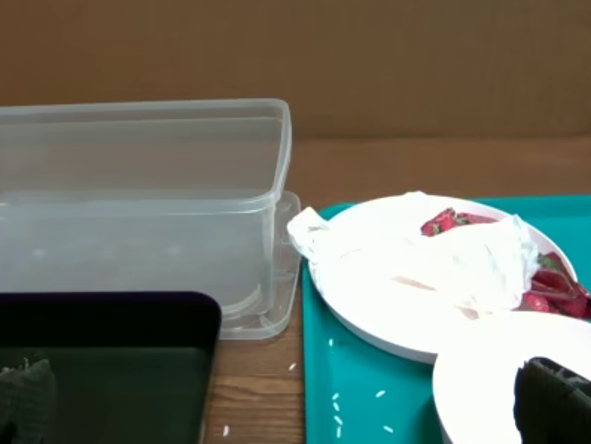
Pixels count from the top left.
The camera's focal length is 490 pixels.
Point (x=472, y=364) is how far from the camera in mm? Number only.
266
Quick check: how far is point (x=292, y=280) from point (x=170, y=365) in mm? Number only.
108
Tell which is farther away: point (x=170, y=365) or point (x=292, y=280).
point (x=292, y=280)
